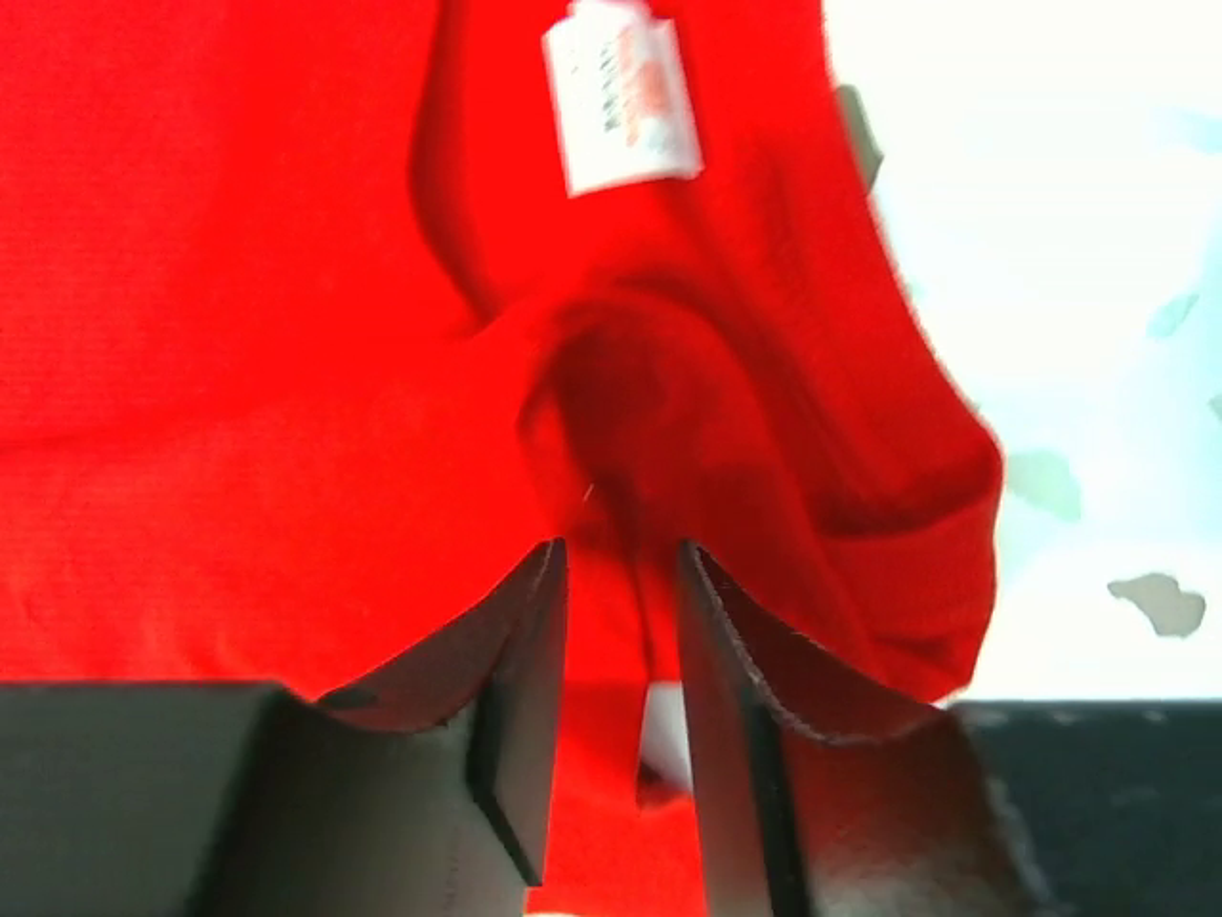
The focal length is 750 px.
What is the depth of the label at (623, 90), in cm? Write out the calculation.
Actual size ≈ 2.2 cm
Endpoints: (554, 102), (684, 81)
Apparent size = √((684 − 554)² + (102 − 81)²) = 132 px
Depth = focal length × actual size / apparent size = 750 × 2.2 / 132 = 12.5 cm
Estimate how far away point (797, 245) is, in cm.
13.4
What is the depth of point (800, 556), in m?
0.149
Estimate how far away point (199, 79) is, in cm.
14.5
